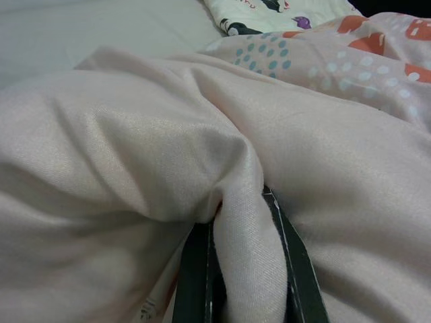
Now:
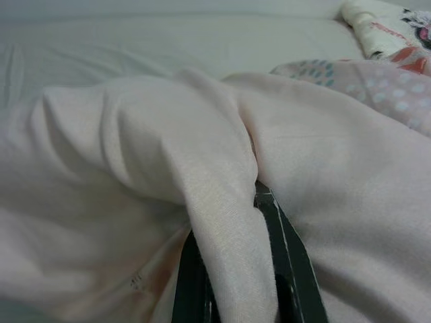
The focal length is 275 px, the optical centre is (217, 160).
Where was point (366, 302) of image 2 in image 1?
on the gripper
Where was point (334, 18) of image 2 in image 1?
out of view
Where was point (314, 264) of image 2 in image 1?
on the gripper
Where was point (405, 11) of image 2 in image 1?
out of view
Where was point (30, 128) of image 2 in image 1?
out of view
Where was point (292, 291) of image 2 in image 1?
on the gripper
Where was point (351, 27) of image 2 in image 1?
out of view
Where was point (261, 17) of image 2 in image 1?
out of view
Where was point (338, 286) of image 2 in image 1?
on the gripper
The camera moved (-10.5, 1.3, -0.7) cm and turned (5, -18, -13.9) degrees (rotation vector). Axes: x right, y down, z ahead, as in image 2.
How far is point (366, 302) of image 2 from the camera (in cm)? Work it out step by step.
Match in image 1: it moves with the camera, so can't triangulate
Depth ≈ 6.9 cm
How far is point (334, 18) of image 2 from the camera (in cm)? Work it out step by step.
Match in image 1: out of view, so can't triangulate
Depth ≈ 95.4 cm
